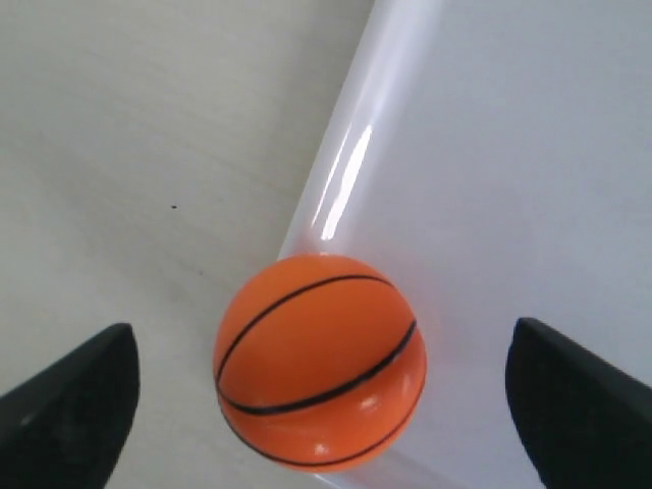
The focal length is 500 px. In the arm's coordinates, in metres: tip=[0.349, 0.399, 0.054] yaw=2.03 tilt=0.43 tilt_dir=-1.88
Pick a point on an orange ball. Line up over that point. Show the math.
Orange ball: pixel (318, 359)
Where the gripper would land: (322, 357)
Offset right in the picture ≈ 0.000 m
Offset up in the picture ≈ 0.001 m
Picture right, in the arm's axes = (cos(yaw), sin(yaw)) = (cos(2.03), sin(2.03)) = (-0.443, 0.896)
Picture up, in the arm's axes = (-sin(yaw), cos(yaw)) = (-0.896, -0.443)
Move = offset right × picture right + offset up × picture up = 0.000 × (-0.443, 0.896) + 0.001 × (-0.896, -0.443) = (-0.001, 0.000) m
Target = tip + move = (0.349, 0.399) + (-0.001, 0.000) = (0.348, 0.399) m
Distance to move = √((-0.001)² + 0.000²) = 0.001 m
Lined up to begin with (within 0.02 m)? 0.001 < 0.02, so yes
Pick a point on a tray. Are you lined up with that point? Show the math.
Tray: pixel (530, 153)
Where the gripper would land: (322, 357)
Offset right in the picture ≈ 0.049 m
Offset up in the picture ≈ 0.053 m
Picture right, in the arm's axes = (cos(yaw), sin(yaw)) = (cos(2.03), sin(2.03)) = (-0.443, 0.896)
Picture up, in the arm's axes = (-sin(yaw), cos(yaw)) = (-0.896, -0.443)
Move = offset right × picture right + offset up × picture up = 0.049 × (-0.443, 0.896) + 0.053 × (-0.896, -0.443) = (-0.069, 0.020) m
Target = tip + move = (0.349, 0.399) + (-0.069, 0.020) = (0.280, 0.419) m
Distance to move = √((-0.069)² + 0.020²) = 0.072 m
Lined up (within 0.02 m)? 0.072 ≥ 0.02, so no
